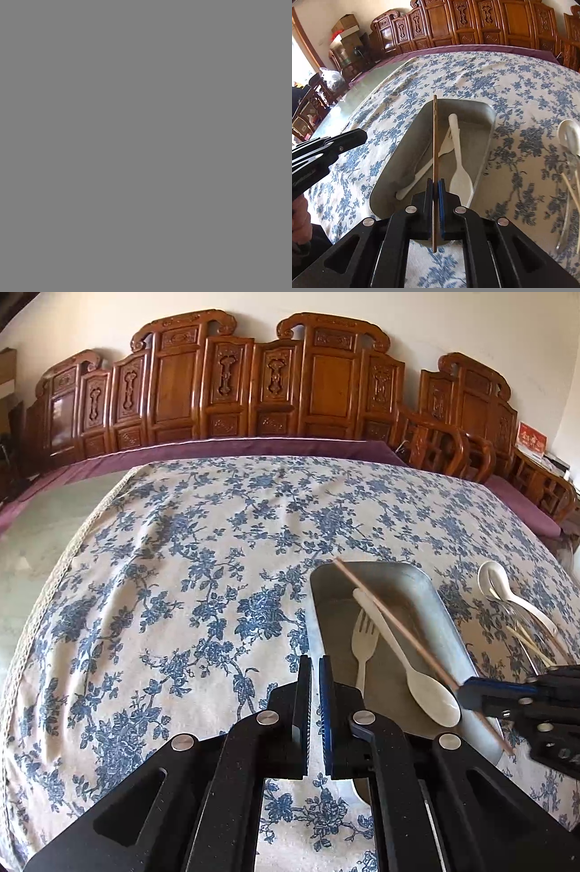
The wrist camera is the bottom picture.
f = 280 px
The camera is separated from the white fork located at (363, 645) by 24.5 cm.
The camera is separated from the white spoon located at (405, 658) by 22.7 cm.
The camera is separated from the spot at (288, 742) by 7.2 cm.
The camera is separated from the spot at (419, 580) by 25.8 cm.
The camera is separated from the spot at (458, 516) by 46.9 cm.
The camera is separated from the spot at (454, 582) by 32.8 cm.
